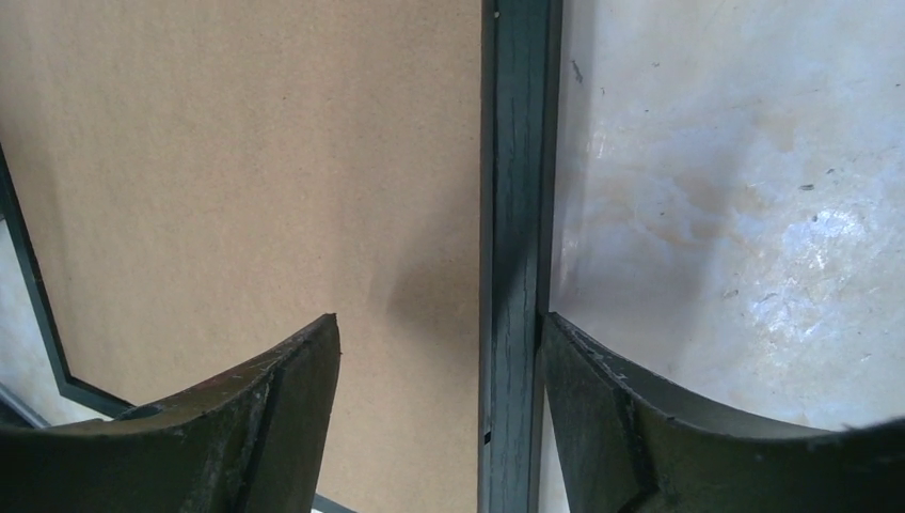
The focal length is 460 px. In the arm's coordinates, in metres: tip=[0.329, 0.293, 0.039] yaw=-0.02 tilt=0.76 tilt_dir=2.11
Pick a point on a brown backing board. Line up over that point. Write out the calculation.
Brown backing board: at (240, 139)
Where the gripper would land: (457, 311)
Offset right in the picture: about -0.094 m
Offset up in the picture: about 0.058 m
Picture right, in the arm's axes = (cos(yaw), sin(yaw)) = (cos(-0.02), sin(-0.02)) = (1.000, -0.020)
Picture up, in the arm's axes = (-sin(yaw), cos(yaw)) = (0.020, 1.000)
Move = offset right * picture right + offset up * picture up = -0.094 * (1.000, -0.020) + 0.058 * (0.020, 1.000) = (-0.093, 0.060) m
New position = tip + move = (0.329, 0.293) + (-0.093, 0.060) = (0.236, 0.353) m
Length of the move = sqrt((-0.093)^2 + 0.060^2) = 0.111 m
Lined up before moving (within 0.02 m)? 0.111 >= 0.02, so no
